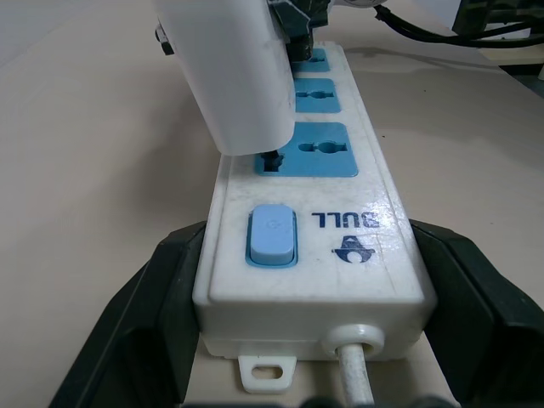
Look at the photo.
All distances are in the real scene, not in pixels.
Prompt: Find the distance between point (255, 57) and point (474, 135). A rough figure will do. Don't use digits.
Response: sixteen centimetres

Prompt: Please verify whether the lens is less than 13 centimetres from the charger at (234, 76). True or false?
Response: true

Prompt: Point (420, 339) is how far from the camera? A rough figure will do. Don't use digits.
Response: ten centimetres

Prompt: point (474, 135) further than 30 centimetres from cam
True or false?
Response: false

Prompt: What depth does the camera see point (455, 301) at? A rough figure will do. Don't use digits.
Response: seven centimetres

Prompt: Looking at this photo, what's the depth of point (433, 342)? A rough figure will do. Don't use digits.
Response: eight centimetres

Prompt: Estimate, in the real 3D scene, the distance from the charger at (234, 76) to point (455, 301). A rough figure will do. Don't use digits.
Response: seven centimetres

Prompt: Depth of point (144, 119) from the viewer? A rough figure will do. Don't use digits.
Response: nineteen centimetres

